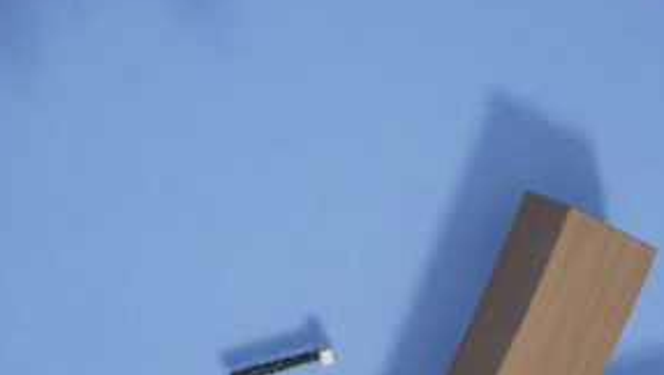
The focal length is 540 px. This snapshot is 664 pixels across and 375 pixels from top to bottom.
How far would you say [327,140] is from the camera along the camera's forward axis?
188 mm

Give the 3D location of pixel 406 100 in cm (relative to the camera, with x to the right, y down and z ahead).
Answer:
(2.6, -3.1, 19.0)

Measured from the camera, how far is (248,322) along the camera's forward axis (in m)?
0.19

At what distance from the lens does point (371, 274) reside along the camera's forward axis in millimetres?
198

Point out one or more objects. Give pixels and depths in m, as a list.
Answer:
- bolt (283,364): 0.191 m
- block (528,357): 0.178 m

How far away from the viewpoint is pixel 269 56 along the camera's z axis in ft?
0.59

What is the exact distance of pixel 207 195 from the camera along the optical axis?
18.3cm

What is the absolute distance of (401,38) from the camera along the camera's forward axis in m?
0.19

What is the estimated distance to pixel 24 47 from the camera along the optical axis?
0.539 feet

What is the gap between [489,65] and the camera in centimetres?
19.3
